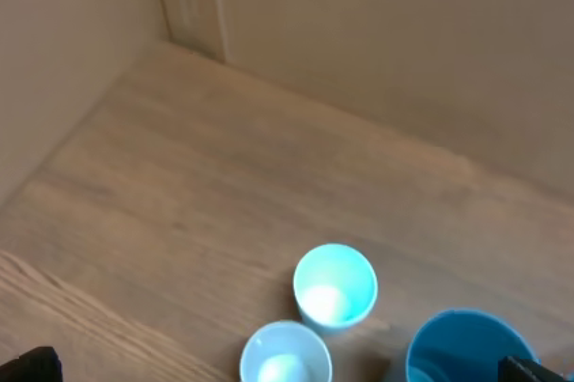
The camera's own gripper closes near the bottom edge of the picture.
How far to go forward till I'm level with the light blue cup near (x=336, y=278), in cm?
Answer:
31.9 cm
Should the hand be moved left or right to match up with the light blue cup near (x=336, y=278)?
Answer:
right
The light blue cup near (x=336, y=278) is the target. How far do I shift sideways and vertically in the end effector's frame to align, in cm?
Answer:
5.7 cm right / 19.4 cm down
